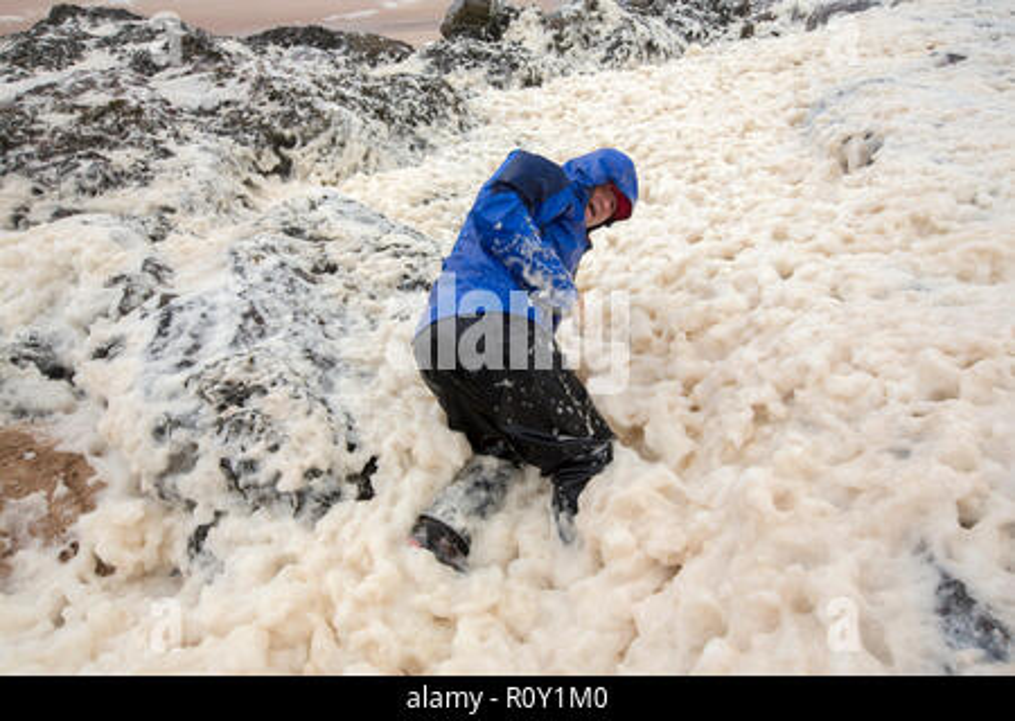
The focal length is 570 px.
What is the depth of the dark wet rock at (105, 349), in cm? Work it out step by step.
Endpoints: (92, 359), (123, 339)
True size ≈ 24.9 cm
Size in pixels = √((123 - 92)² + (359 - 339)²) = 37 px
Depth = focal length · true size / size in pixels = 570 · 24.9 / 37 = 383.6 cm
